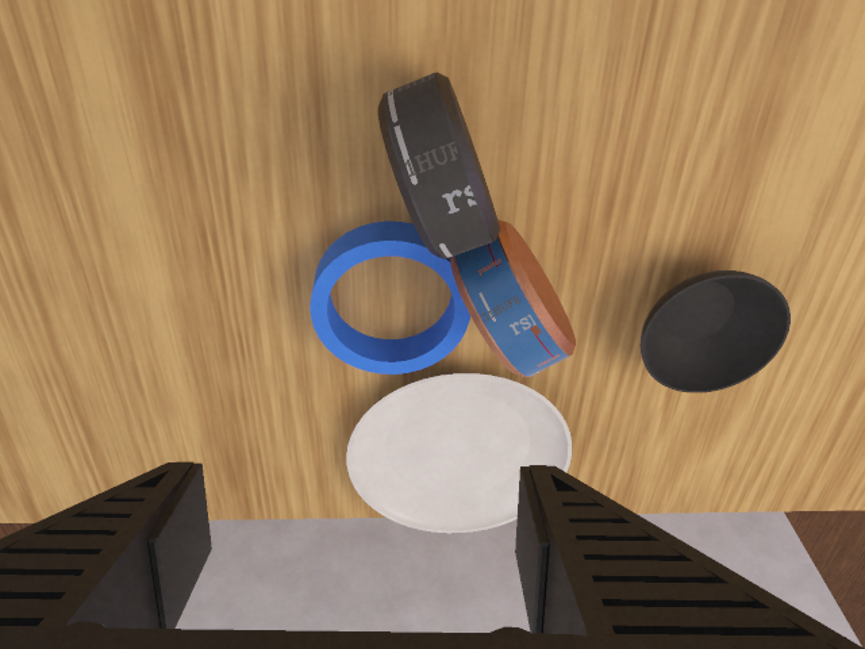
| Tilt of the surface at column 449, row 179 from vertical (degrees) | 76° |
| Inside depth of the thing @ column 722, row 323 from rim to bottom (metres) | 0.028 m |
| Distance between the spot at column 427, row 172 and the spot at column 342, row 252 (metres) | 0.104 m |
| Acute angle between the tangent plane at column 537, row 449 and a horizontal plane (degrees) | 20° |
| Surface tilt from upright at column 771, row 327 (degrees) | 28° |
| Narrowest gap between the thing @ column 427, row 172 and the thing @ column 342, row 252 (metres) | 0.015 m |
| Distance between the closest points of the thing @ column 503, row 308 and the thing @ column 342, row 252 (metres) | 0.003 m |
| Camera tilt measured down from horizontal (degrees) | 55° |
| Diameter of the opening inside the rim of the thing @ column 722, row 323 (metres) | 0.085 m |
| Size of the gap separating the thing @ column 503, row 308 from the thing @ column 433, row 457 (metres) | 0.042 m |
